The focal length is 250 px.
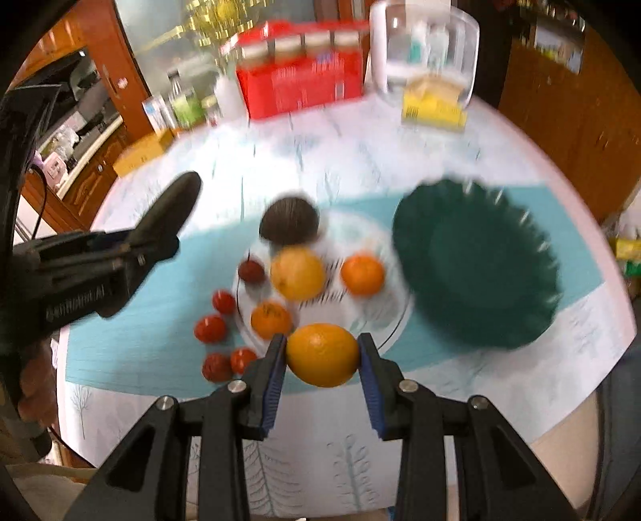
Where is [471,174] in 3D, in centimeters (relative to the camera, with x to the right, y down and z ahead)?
(24.9, -16.8, 32.7)

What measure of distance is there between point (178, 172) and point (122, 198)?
18.2 cm

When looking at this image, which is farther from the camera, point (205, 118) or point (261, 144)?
point (205, 118)

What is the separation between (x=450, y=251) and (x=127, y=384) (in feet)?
1.44

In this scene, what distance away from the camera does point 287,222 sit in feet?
0.81

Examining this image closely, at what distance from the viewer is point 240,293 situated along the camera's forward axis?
10.49 inches

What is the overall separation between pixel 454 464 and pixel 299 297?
23.0 centimetres

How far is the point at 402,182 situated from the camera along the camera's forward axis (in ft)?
1.07

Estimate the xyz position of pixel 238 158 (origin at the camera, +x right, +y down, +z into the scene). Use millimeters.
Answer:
(-156, -220, 404)

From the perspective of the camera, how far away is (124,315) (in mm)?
270

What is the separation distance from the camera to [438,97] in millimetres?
355

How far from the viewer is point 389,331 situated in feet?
0.75

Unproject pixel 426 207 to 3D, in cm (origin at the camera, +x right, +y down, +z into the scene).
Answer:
(13.2, -8.6, 28.0)

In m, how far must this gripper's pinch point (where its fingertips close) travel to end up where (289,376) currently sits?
0.11

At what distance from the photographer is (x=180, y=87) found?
1.351 ft

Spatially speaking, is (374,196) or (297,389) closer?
(297,389)

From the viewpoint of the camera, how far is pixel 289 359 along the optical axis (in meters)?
0.11

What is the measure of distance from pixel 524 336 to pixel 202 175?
543mm

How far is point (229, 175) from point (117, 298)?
0.32m

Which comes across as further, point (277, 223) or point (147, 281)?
point (147, 281)

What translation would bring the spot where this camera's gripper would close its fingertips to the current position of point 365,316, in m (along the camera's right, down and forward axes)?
(0.042, 0.005, 0.110)

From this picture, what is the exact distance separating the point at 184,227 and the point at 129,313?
6.20 inches

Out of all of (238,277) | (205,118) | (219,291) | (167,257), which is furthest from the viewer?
(205,118)

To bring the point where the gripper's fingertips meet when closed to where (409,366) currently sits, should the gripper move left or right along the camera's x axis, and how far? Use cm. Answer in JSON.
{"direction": "right", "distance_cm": 8.2}

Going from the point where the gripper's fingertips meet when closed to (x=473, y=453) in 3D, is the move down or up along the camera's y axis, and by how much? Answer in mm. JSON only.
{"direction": "down", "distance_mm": 16}

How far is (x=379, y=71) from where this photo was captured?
0.42m

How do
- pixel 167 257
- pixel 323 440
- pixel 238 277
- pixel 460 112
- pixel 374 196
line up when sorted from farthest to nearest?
pixel 460 112 → pixel 374 196 → pixel 238 277 → pixel 323 440 → pixel 167 257
